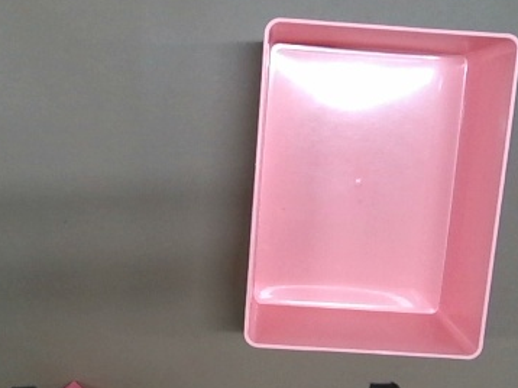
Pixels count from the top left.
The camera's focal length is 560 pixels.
**Can I get the width of the pink bin, in cm?**
Roughly 25.8 centimeters

**The pink bin is how far from the camera, in cm?**
Roughly 54.5 centimeters

